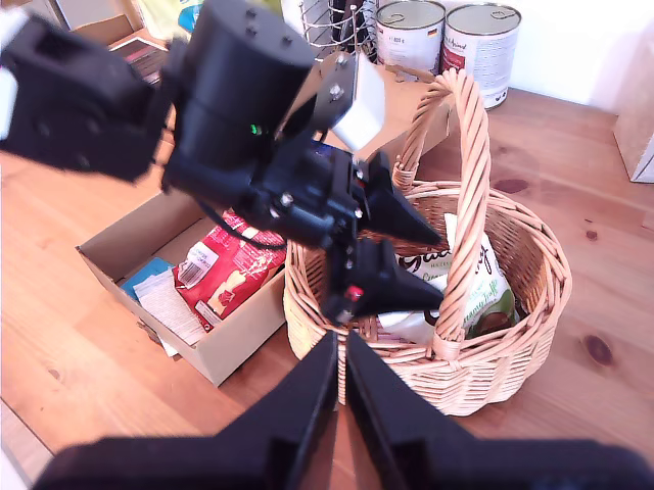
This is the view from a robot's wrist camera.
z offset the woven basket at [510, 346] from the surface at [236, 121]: 2.6 in
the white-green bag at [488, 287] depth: 12.7 in
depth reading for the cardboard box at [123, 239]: 19.9 in
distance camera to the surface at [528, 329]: 12.3 in
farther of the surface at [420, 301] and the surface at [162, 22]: the surface at [162, 22]
